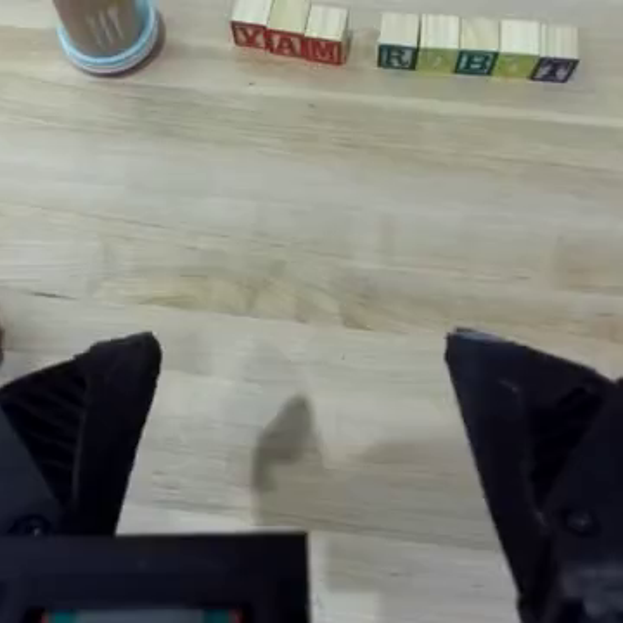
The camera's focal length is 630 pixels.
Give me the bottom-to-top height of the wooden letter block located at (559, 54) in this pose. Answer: I'd say 30 millimetres.
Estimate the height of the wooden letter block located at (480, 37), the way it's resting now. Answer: Its top is 30 millimetres up.
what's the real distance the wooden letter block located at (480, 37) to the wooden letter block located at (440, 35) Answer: It's about 30 millimetres.
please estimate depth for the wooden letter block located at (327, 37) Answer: Close to 482 millimetres.
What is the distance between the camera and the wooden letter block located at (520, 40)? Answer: 475 millimetres from the camera.
